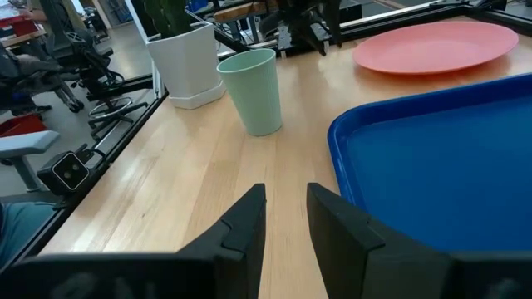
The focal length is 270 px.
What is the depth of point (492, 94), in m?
0.322
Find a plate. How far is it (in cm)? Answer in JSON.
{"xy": [440, 46], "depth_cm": 49.4}
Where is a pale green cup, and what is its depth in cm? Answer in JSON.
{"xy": [246, 71], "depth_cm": 32.9}
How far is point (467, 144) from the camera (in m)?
0.280
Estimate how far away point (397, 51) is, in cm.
52.2
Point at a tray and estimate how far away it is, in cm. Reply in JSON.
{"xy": [431, 149], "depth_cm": 28.7}
